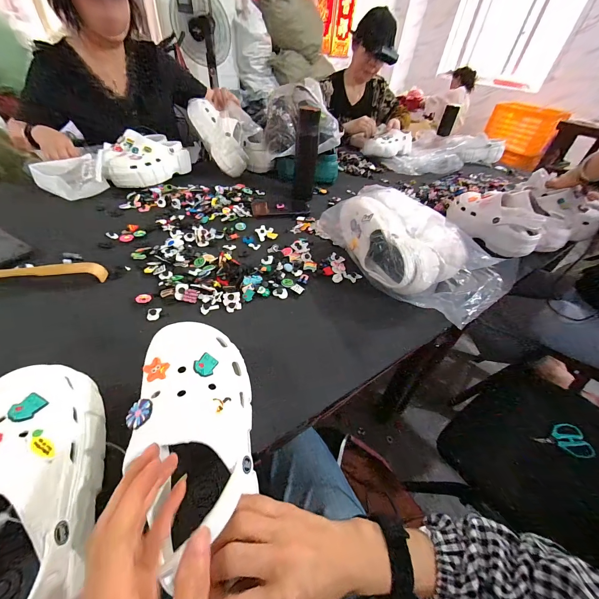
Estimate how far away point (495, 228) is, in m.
0.686
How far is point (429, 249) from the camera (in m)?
0.533
